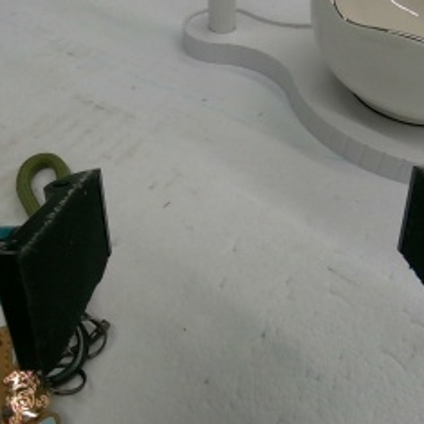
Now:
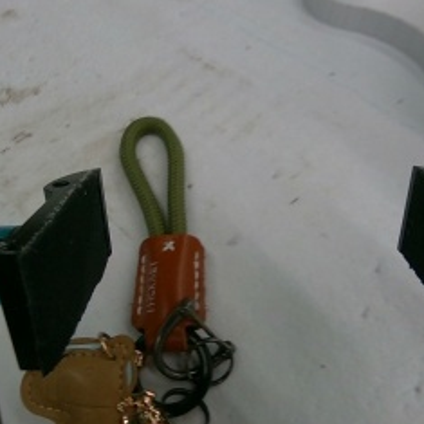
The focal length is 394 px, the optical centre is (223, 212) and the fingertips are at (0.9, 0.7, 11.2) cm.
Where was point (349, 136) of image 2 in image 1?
[216, 147]
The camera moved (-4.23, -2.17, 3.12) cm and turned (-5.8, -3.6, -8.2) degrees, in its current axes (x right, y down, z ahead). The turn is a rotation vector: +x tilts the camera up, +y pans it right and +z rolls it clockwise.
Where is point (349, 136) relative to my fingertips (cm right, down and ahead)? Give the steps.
Same point in image 1: (216, 147)
Lens distortion: small
Without the rotation = (216, 147) rotated by (5.8, 3.6, 8.2) degrees = (253, 107)
Disparity in x = 253 - 349 = -96 px
Pixels from centre = 253 - 223 = 30 px
Depth = (focal length · move right - pixels from centre · move ahead) / disparity = (394 · (-4.23) - 30 · 3.12) / (-96) = (-1666.62 - 93.6) / (-96) = -1760.22 / (-96) = 18.3 cm
Right of the camera = (x - centre x) · depth / focal length = (349 - 223) · 18.3 / 394 = 5.9 cm
Down from the camera = (y - centre y) · depth / focal length = (136 - 212) · 18.3 / 394 = -3.5 cm
From the fingertips = (right, down, depth) - fingertips = (5.9, -3.5, 18.3) - (0.9, 0.7, 11.2) = (5.0, -4.2, 7.1) cm
If I closed now, would that point be between the fingertips? no
